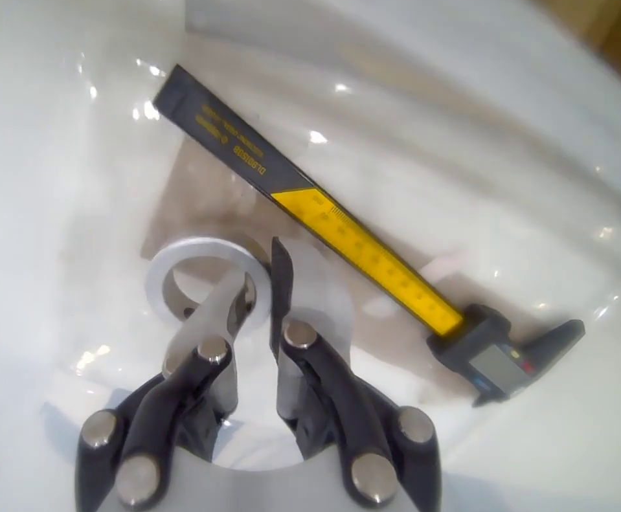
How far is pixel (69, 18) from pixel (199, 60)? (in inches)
1.8 inches
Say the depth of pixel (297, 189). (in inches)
4.6 inches
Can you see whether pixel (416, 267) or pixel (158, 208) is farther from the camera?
Pixel (416, 267)
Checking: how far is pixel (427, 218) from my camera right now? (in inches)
5.6 inches
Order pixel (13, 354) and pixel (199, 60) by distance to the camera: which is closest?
Pixel (199, 60)
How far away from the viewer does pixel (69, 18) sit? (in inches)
3.5 inches
